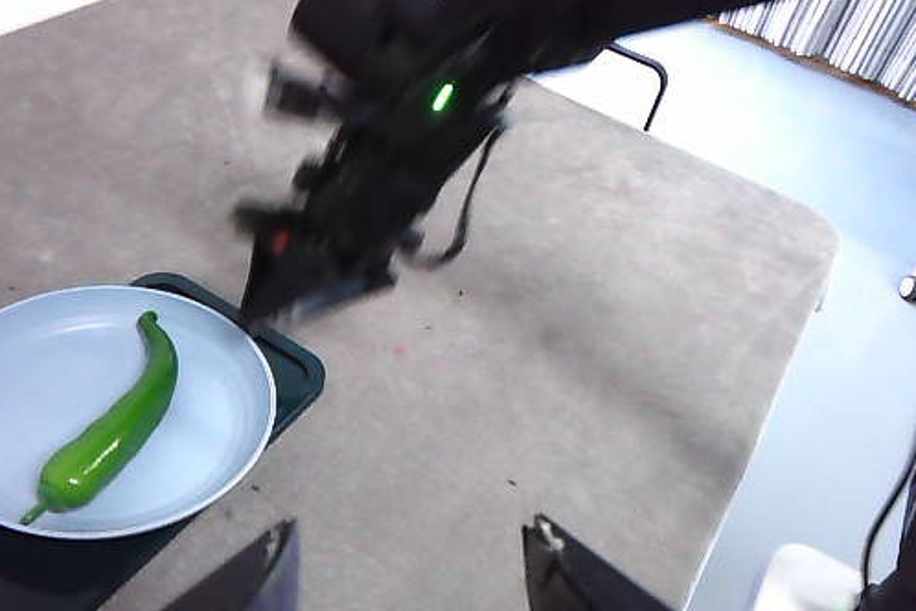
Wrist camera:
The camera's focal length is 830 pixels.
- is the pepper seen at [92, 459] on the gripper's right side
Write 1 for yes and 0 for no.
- 0
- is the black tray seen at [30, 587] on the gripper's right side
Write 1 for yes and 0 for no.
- 0
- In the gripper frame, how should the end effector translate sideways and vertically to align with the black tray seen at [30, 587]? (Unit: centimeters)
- 20.1 centimeters to the left, then 18.6 centimeters down
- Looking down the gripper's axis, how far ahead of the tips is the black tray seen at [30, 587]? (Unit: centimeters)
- 25.7 centimeters
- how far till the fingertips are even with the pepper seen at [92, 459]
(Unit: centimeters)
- 31.6 centimeters
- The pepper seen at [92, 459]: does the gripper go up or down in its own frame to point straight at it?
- down
